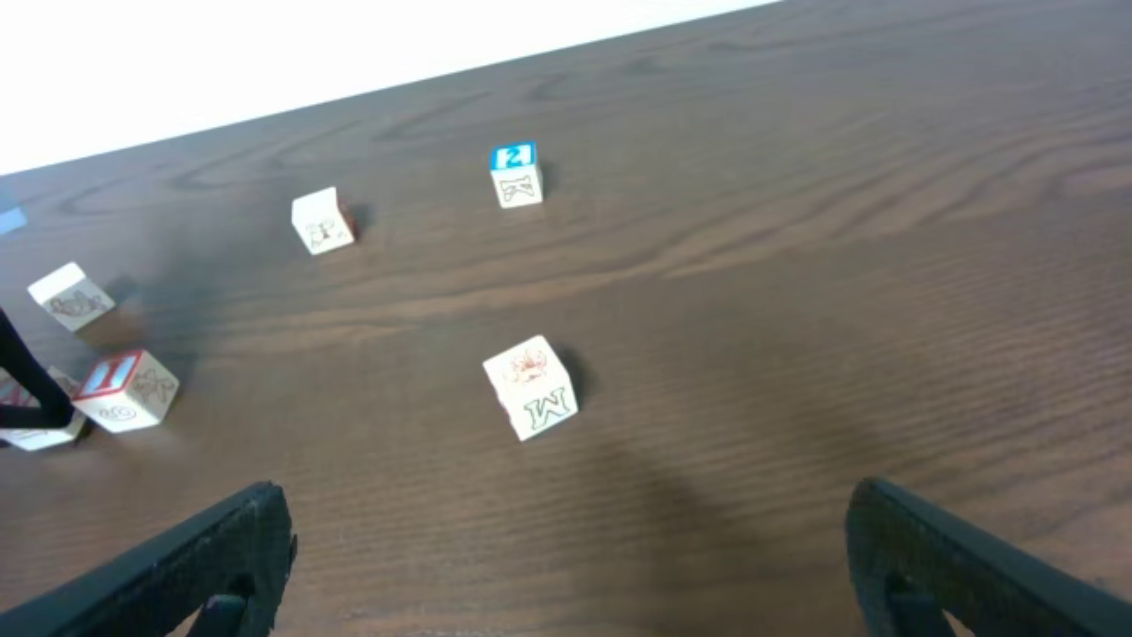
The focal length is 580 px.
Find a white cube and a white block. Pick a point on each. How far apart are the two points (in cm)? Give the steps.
White cube: pixel (517, 176), depth ≈ 37.2 cm
White block: pixel (64, 292), depth ≈ 36.5 cm
Difference in the image plane ≈ 30.0 cm
Depth difference = 37.2 − 36.5 = 0.7 cm
Straight-line distance = √(difference in the image plane² + depth difference²) = √(30.0² + 0.7²) = 30.0 cm
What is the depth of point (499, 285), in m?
0.337
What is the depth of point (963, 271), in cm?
28.7
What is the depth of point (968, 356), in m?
0.254
